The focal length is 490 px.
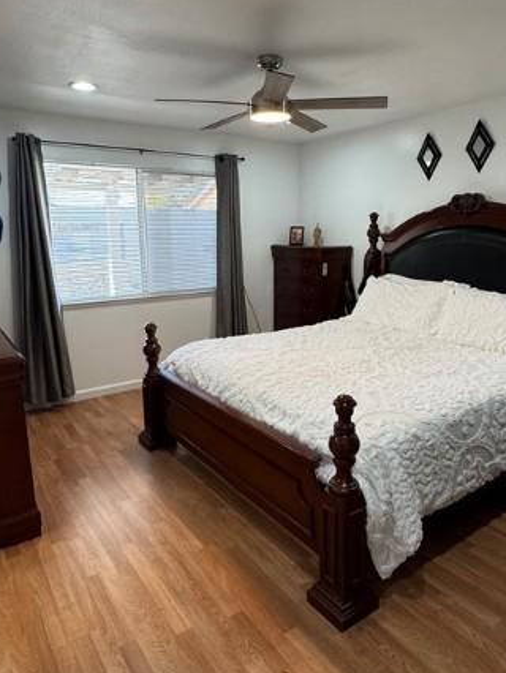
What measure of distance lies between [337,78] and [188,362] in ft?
6.42

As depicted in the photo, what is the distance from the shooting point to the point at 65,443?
11.7ft

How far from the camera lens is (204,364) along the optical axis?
2895 millimetres

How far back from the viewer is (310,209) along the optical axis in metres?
5.25

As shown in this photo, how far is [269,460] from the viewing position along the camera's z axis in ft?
7.30

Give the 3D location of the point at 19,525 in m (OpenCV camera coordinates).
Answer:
(-1.09, 0.88, 2.45)

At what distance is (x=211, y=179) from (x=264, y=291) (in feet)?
4.28

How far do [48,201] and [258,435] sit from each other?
112 inches

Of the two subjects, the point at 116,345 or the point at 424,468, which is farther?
the point at 116,345

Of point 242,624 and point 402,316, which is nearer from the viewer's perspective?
point 242,624

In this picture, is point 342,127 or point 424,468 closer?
point 424,468

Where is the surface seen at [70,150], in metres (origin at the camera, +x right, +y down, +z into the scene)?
(-1.47, -1.52, 4.02)

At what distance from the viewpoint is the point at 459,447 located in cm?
212

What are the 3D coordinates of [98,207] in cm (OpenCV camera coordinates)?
(-132, -112, 427)

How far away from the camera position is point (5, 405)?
2342 millimetres

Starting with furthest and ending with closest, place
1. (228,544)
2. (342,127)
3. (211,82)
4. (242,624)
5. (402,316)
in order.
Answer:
(342,127) → (402,316) → (211,82) → (228,544) → (242,624)

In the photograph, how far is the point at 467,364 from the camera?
273cm

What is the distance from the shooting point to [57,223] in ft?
13.5

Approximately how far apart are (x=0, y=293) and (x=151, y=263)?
1261 mm

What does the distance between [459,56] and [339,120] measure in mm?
1594

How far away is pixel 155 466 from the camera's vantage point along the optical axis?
313 centimetres

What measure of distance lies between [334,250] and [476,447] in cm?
279

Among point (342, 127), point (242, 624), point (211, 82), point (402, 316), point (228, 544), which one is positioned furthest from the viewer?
point (342, 127)
